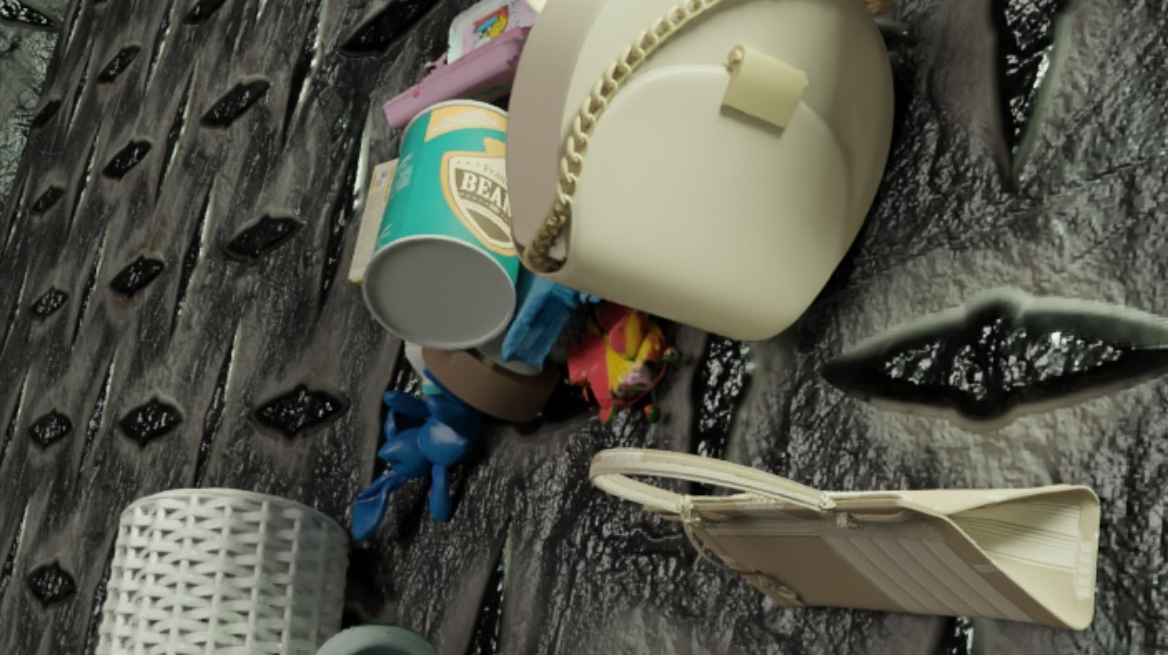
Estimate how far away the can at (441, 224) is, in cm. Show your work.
Edges: (447, 101), (447, 350)
True size ≈ 16.9 cm
Apparent size = 350 − 101 = 249 px
Focal length ≈ 1530 px
Depth = focal length × true size ÷ apparent size = 1530 × 16.9 ÷ 249 = 103.8 cm
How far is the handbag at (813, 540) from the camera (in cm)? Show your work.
Edges: (588, 476), (1102, 518)
True size ≈ 23.2 cm
Apparent size = √((1102 − 588)² + (518 − 476)²) = 516 px
Depth = focal length × true size ÷ apparent size = 1530 × 23.2 ÷ 516 = 68.8 cm
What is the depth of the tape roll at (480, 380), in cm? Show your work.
Edges: (417, 360), (556, 389)
True size ≈ 9.8 cm
Apparent size = √((556 − 417)² + (389 − 360)²) = 142 px
Depth = focal length × true size ÷ apparent size = 1530 × 9.8 ÷ 142 = 105.6 cm
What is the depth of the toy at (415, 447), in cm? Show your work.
Edges: (423, 371), (376, 531)
True size ≈ 12.4 cm
Apparent size = √((423 − 376)² + (531 − 371)²) = 167 px
Depth = focal length × true size ÷ apparent size = 1530 × 12.4 ÷ 167 = 113.6 cm
